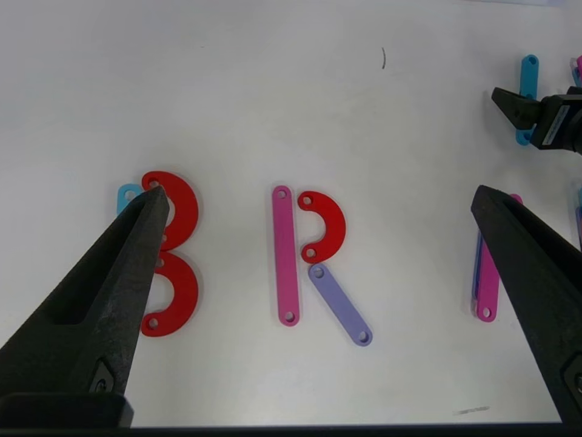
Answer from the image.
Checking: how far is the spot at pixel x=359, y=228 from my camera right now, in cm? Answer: 38.3 cm
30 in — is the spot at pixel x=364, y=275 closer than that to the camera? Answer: yep
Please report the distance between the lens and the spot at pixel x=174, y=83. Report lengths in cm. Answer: 38.3 cm
